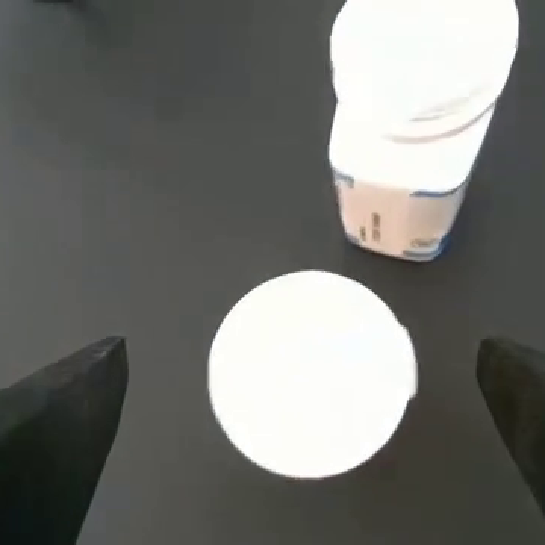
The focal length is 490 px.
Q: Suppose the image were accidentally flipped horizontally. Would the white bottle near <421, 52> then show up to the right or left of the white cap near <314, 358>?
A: left
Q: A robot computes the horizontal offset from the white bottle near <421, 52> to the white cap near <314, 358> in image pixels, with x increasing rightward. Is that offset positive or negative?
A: negative
